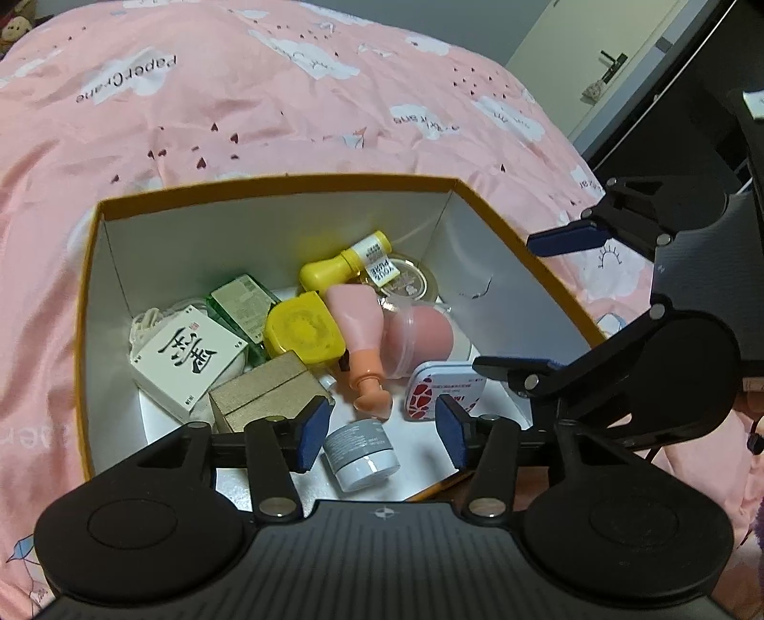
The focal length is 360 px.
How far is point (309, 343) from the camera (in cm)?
22.7
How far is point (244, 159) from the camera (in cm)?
30.5
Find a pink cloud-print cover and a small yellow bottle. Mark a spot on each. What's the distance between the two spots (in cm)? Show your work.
Pink cloud-print cover: pixel (131, 95), depth: about 32.4 cm
Small yellow bottle: pixel (322, 274), depth: about 28.5 cm
Difference in the image plane: about 40.5 cm
Depth difference = 32.4 - 28.5 = 3.9 cm
Distance = sqrt(difference in the image plane^2 + depth difference^2) = sqrt(40.5^2 + 3.9^2) = 40.7 cm
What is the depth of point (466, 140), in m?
0.583
